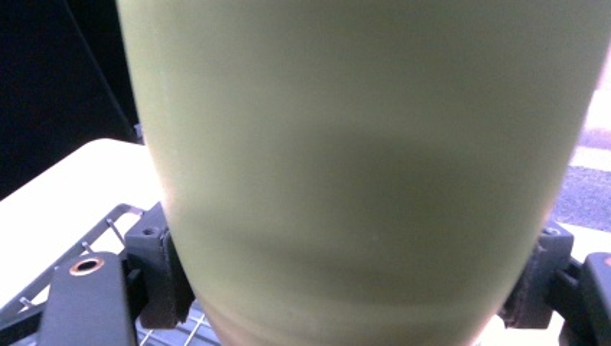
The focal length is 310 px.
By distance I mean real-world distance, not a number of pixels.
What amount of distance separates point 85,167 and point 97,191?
6.0 cm

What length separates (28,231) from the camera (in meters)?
0.338

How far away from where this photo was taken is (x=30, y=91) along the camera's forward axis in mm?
860

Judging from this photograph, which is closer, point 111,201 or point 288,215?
point 288,215

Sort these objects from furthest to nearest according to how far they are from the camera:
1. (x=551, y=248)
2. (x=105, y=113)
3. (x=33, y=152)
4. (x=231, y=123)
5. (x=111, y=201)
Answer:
(x=105, y=113) → (x=33, y=152) → (x=111, y=201) → (x=551, y=248) → (x=231, y=123)

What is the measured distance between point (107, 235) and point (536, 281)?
36.1 cm

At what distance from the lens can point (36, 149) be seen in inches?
35.25

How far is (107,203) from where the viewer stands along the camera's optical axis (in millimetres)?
367

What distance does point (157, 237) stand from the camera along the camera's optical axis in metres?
0.069

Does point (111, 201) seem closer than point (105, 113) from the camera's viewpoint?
Yes

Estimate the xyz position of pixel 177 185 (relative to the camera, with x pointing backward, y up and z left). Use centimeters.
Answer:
(-5.6, -0.2, 2.3)

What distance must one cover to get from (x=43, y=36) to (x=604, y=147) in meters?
2.038

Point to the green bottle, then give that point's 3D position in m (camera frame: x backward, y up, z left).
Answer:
(360, 165), at (-0.044, 0.001, -0.008)

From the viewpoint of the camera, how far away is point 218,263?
0.060 m

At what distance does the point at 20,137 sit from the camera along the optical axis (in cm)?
85.9

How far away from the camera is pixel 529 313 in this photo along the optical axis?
73mm

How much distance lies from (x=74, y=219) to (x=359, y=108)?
0.412m

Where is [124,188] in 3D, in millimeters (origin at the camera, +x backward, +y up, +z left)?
(-386, -19, 223)
